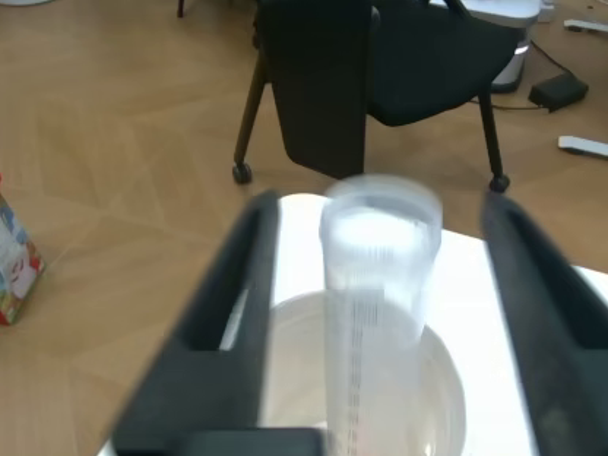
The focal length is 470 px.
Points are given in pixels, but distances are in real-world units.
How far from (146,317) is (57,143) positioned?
0.773 meters

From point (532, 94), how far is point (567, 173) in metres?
0.399

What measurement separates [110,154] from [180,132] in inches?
8.78

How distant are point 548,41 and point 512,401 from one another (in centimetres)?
217.3

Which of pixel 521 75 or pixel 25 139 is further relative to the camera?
pixel 521 75

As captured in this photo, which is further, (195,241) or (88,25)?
(88,25)

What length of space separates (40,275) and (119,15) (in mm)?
1473

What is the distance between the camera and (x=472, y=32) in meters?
1.077

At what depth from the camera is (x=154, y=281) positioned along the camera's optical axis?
45.85 inches

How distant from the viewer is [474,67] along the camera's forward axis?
98.1 cm

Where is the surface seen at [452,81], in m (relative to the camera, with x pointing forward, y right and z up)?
(0.947, 0.307, 0.303)

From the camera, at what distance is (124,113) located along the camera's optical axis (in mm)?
1650

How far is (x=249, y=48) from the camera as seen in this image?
1946 millimetres

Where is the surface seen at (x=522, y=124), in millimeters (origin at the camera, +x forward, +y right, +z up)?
(1553, 749, 353)

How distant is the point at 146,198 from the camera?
1.361m

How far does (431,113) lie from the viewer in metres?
0.907

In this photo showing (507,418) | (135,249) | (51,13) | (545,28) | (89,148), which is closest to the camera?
(507,418)

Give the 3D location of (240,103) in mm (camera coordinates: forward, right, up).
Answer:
(1677, -220, 439)

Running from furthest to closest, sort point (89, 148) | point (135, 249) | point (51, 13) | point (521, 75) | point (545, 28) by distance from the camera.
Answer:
point (51, 13), point (545, 28), point (521, 75), point (89, 148), point (135, 249)

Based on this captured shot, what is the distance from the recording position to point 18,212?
1338mm

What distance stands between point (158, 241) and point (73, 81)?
3.041 feet

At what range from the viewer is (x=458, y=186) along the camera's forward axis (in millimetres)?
1355

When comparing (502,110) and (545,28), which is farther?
(545,28)
